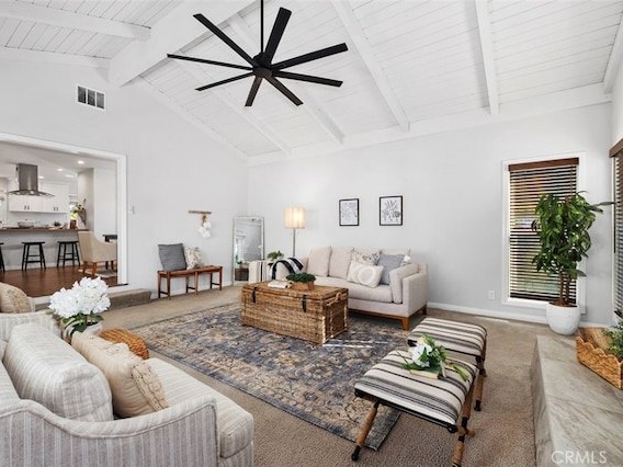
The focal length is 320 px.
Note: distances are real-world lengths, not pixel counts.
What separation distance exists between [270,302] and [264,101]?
341cm

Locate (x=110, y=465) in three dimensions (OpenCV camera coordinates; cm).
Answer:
(-57, 66, 89)

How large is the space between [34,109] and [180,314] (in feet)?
11.1

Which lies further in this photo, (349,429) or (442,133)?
(442,133)

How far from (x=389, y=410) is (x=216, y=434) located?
1.40m

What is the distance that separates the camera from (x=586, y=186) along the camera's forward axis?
156 inches

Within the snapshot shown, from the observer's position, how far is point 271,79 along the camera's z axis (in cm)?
306

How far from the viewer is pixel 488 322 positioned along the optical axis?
422 centimetres

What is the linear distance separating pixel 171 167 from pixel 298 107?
99.9 inches

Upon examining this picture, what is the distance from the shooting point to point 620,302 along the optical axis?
11.6 feet

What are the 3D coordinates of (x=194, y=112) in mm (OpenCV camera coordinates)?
(-2192, -2266, 5958)

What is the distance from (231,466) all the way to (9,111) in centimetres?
513

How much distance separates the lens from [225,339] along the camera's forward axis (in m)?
3.44

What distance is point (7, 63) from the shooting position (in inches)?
156

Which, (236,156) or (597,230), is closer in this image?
(597,230)

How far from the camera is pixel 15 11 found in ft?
10.5

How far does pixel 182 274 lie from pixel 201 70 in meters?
3.30

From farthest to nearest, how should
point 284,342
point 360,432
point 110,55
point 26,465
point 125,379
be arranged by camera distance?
point 110,55 → point 284,342 → point 360,432 → point 125,379 → point 26,465

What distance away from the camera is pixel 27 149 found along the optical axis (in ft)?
19.2

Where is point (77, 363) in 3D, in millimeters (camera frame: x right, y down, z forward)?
(-696, 386, 933)

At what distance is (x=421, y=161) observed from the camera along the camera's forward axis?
5.06m

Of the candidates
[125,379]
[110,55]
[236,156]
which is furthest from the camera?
[236,156]

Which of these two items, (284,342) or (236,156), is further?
(236,156)
